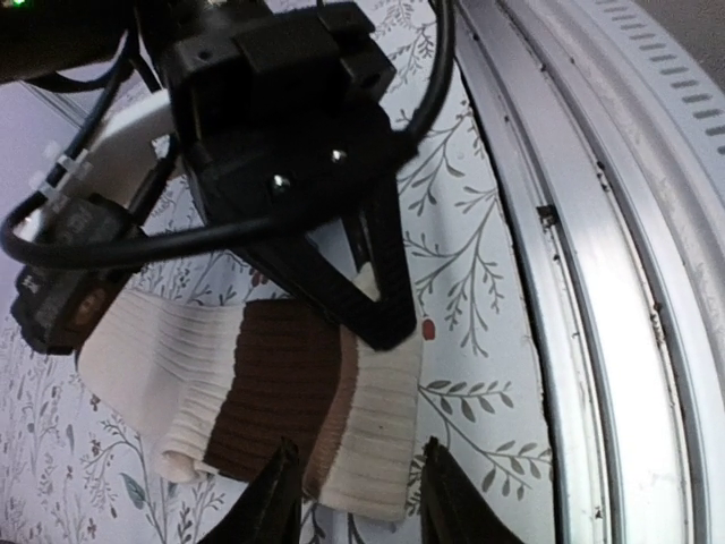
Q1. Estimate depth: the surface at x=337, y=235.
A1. approx. 181mm

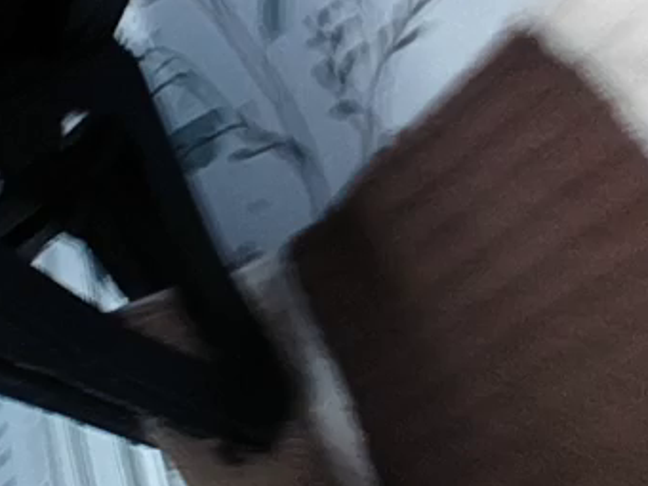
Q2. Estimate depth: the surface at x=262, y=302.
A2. approx. 136mm

